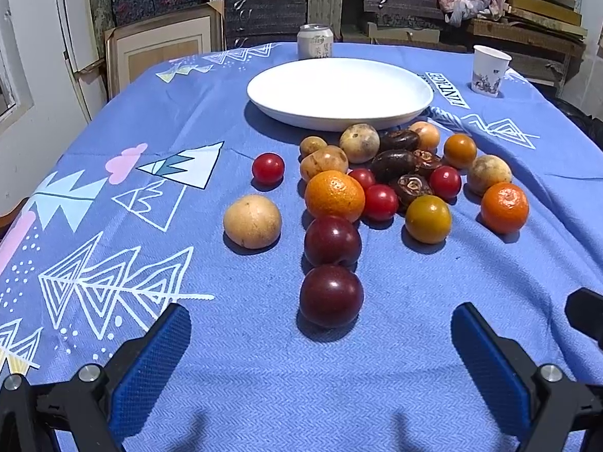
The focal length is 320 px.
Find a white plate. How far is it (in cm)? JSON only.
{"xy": [314, 94], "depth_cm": 44.5}
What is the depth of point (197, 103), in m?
0.452
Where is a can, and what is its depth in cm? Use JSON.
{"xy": [314, 40], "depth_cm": 48.5}
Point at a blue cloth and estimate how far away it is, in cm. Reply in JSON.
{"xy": [283, 433], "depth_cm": 14.5}
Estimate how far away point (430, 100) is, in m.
0.365
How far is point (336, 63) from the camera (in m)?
0.497
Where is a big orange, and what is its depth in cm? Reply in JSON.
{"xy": [334, 194], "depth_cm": 23.3}
